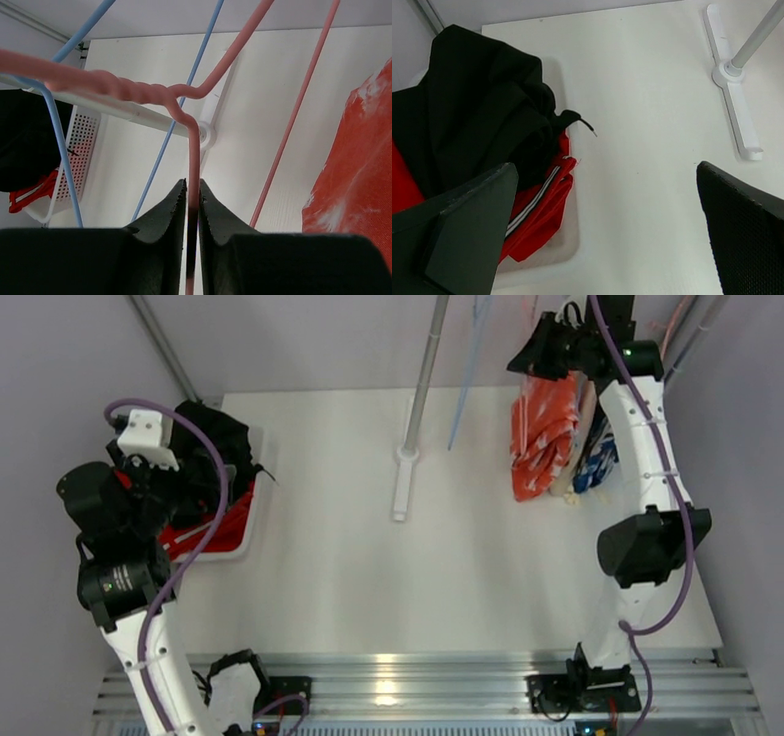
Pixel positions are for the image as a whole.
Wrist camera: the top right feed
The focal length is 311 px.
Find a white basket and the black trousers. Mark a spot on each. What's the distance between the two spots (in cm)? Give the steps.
White basket: at (559, 245), depth ≈ 48.0 cm
Black trousers: at (478, 111), depth ≈ 37.3 cm
Offset in the image plane ≈ 21.8 cm
Depth offset = 48.0 - 37.3 = 10.7 cm
Total distance = sqrt(offset in the image plane^2 + depth offset^2) = sqrt(21.8^2 + 10.7^2) = 24.3 cm
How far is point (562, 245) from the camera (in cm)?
48.0
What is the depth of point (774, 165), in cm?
54.0
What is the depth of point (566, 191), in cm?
41.2
